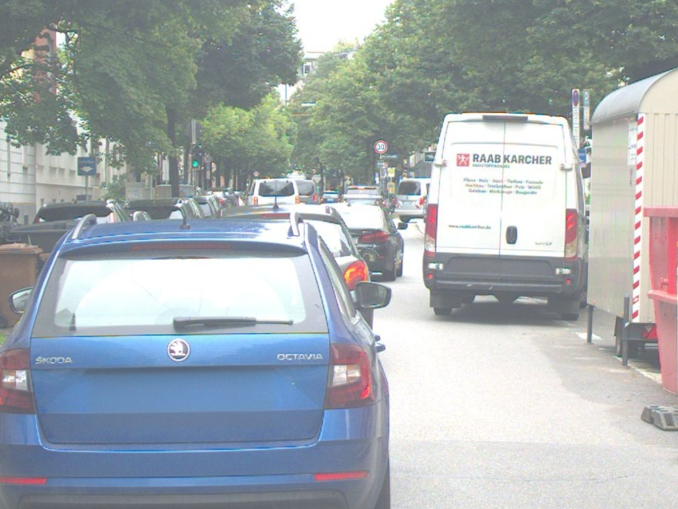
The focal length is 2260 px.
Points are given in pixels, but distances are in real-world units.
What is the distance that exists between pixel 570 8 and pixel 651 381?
1708cm

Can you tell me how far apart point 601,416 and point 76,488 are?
8195 millimetres

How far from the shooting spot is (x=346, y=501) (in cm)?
877

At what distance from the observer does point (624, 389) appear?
18.9 meters

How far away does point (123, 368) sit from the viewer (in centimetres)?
877

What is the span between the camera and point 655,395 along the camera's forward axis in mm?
18022

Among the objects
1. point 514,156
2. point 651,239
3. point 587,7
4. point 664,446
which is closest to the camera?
point 664,446

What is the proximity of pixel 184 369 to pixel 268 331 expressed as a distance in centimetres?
35

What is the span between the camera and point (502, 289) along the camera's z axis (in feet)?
100

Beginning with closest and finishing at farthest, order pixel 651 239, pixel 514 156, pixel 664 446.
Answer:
pixel 664 446 → pixel 651 239 → pixel 514 156

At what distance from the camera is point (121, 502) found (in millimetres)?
8705

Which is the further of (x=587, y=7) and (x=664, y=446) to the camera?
(x=587, y=7)

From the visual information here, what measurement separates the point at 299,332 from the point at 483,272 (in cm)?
1995

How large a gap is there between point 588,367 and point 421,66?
1933 inches

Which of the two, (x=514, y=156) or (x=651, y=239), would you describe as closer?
(x=651, y=239)

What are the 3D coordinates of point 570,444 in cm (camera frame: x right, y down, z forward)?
(146, 119, 1429)

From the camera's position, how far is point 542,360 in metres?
22.1

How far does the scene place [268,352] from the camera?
878cm

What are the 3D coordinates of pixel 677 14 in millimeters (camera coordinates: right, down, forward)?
(4896, -3458, 32899)

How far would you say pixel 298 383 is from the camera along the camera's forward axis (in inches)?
348

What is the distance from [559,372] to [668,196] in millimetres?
2082

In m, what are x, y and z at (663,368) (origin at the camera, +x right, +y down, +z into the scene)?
(3.05, 1.06, 21.41)
